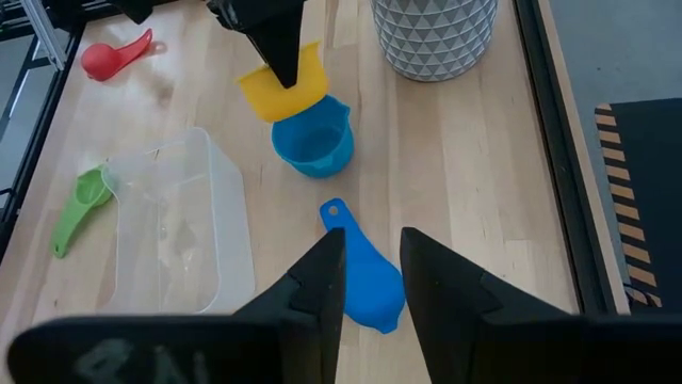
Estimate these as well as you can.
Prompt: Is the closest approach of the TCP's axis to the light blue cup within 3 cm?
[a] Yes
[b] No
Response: [b]

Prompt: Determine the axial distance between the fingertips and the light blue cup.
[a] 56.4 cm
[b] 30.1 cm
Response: [b]

